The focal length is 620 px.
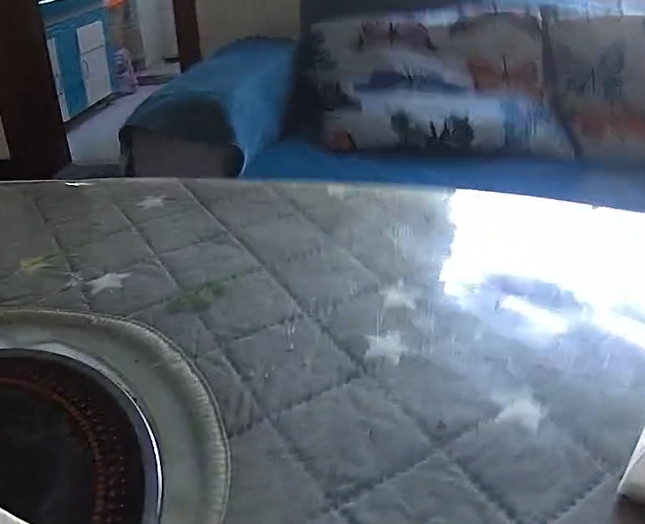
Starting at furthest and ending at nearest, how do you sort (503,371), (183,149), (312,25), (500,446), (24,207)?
(312,25) > (183,149) > (24,207) > (503,371) > (500,446)

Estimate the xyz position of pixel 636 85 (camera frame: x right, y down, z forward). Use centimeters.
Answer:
(82.6, -51.2, 147.9)

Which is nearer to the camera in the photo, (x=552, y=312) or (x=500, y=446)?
(x=500, y=446)

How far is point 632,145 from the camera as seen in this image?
1482 millimetres

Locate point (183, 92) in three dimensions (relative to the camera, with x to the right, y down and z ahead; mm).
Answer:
(-274, -353, 1216)

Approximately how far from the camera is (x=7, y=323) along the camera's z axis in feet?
1.113

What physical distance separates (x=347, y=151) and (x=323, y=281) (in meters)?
1.096

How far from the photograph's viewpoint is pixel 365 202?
0.443 metres

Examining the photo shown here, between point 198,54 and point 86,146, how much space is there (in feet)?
3.303

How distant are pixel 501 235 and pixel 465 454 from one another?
19.6 cm

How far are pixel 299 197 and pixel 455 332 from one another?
18.6 centimetres

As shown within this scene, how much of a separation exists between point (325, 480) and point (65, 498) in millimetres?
109

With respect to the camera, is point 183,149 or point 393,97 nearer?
point 183,149

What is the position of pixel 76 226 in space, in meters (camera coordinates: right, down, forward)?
(-0.182, -0.032, 0.442)

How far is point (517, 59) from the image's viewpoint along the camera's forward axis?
153.5 centimetres

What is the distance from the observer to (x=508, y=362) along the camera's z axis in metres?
0.290

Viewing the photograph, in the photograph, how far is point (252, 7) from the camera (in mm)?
1819

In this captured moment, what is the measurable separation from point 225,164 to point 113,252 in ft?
2.711

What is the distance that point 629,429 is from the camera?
248 millimetres

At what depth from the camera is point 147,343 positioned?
0.313 meters

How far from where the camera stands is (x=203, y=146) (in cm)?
119.4

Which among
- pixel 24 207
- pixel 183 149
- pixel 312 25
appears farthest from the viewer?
pixel 312 25

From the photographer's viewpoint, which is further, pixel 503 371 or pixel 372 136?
pixel 372 136
